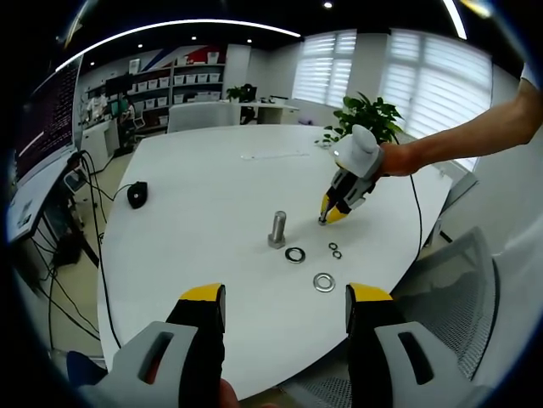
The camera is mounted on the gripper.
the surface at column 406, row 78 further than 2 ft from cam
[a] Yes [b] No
[a] Yes

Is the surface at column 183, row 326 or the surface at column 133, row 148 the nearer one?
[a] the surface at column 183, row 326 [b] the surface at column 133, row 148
[a] the surface at column 183, row 326

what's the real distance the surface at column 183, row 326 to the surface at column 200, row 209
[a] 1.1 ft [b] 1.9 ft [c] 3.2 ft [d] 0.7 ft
[a] 1.1 ft

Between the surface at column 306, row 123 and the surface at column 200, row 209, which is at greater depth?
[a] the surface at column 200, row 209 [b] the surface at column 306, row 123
[b] the surface at column 306, row 123

